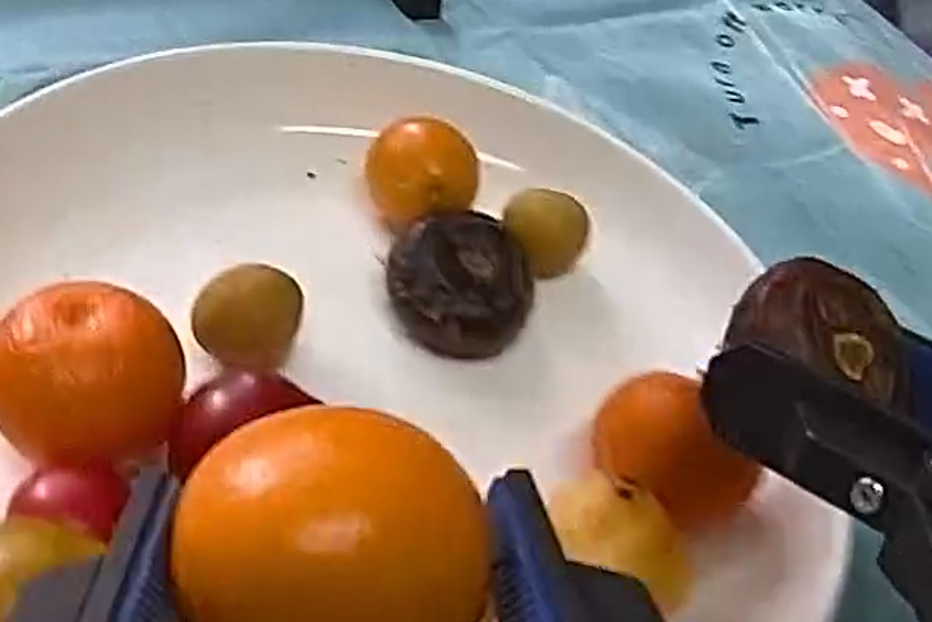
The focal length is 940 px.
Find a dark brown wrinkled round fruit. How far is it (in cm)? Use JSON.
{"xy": [462, 280], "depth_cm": 25.1}
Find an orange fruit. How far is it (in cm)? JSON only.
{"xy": [327, 534], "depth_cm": 9.6}
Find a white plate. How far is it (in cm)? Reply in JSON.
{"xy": [158, 171], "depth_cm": 28.6}
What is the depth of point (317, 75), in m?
0.311
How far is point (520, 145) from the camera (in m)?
0.308
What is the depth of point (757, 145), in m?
0.353
